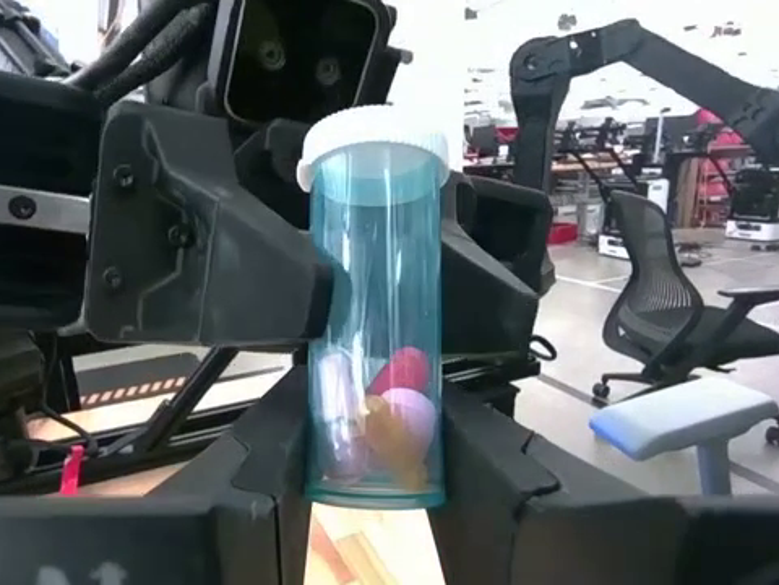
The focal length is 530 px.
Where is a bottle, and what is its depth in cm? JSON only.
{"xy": [370, 168], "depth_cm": 8.0}
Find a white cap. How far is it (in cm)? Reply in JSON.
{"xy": [364, 124], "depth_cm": 8.1}
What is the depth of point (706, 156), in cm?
459.6
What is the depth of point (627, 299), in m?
2.195
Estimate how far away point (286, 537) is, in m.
0.067
